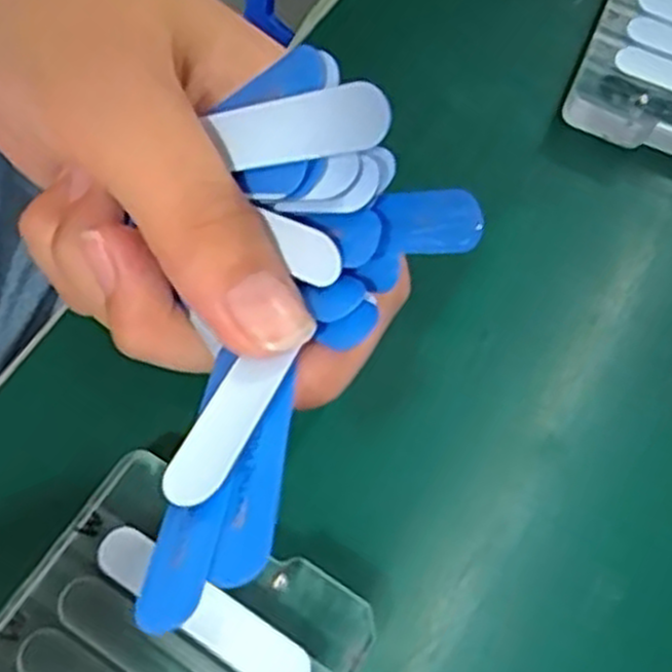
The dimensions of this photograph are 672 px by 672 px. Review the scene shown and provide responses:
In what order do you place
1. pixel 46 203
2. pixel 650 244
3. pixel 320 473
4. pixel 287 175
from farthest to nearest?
1. pixel 650 244
2. pixel 320 473
3. pixel 46 203
4. pixel 287 175

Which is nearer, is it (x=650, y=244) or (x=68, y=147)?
(x=68, y=147)

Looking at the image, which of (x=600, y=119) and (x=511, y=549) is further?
(x=600, y=119)

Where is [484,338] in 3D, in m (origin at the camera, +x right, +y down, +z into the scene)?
(0.038, 0.001, 0.205)

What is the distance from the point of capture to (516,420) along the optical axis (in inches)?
7.84

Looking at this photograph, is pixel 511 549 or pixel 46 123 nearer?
pixel 46 123

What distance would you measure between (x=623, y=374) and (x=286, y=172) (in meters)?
0.111

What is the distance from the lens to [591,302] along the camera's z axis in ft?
0.682

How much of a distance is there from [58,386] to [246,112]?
0.314ft

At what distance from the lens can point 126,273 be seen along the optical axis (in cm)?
14.8

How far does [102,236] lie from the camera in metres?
0.148

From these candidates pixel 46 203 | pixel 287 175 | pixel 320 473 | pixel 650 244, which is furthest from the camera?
pixel 650 244

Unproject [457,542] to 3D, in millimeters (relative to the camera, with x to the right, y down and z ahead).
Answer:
(28, 48, 189)

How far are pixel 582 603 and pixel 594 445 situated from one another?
3.7 cm

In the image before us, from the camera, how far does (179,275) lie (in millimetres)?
135

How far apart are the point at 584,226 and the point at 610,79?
0.044 metres

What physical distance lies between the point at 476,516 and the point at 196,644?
6.7 centimetres

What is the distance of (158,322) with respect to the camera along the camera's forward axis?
14.8cm

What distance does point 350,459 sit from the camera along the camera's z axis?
196 millimetres

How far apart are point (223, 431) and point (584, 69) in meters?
0.161

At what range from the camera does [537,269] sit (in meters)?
0.212

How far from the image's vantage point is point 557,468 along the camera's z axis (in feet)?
0.642

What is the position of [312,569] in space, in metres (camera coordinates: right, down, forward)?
(-0.005, 0.051, 0.182)
